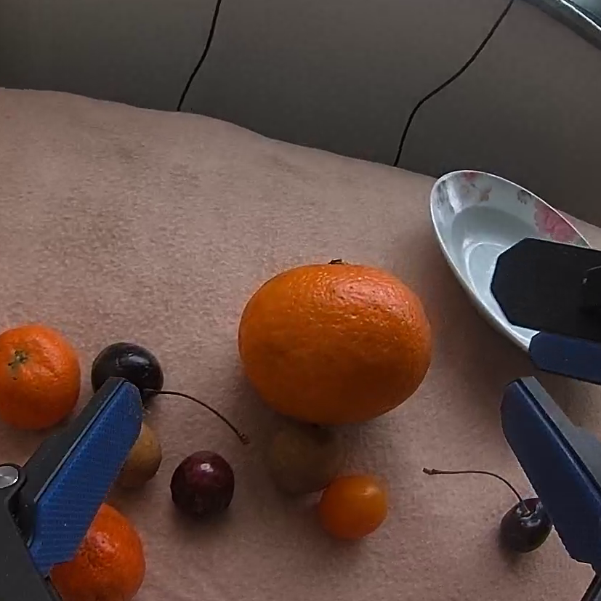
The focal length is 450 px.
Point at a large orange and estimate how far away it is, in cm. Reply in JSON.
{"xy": [332, 340], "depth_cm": 14.1}
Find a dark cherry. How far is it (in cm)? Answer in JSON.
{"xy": [203, 477], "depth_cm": 12.8}
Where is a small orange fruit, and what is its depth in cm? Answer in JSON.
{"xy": [30, 366], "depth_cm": 12.1}
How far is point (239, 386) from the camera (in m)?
0.176
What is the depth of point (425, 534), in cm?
15.2
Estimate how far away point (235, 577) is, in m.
0.120
